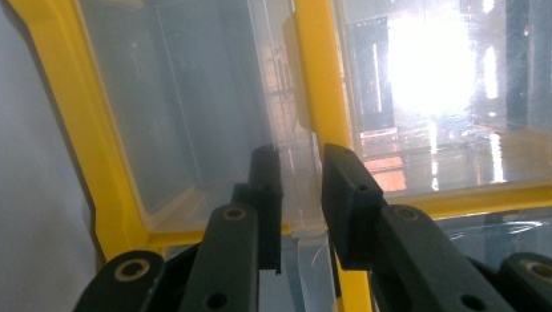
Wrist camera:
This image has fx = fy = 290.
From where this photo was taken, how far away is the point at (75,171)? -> 12.7 centimetres.
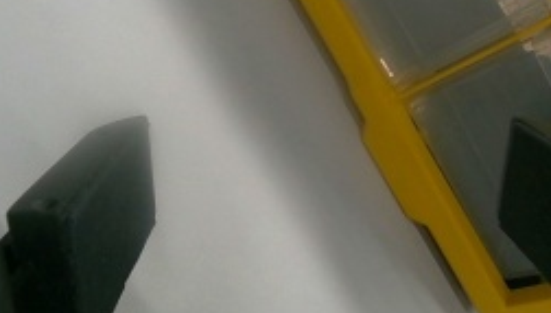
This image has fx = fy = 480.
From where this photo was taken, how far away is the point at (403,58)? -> 23.9 centimetres.
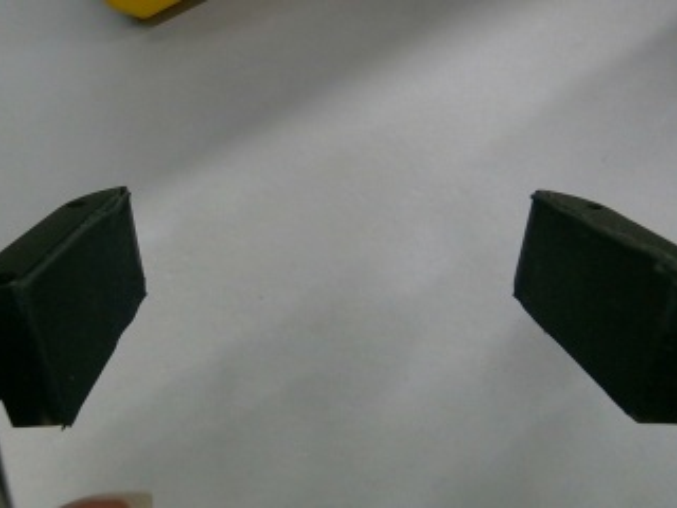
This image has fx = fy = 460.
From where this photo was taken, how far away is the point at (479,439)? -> 11.3 centimetres.
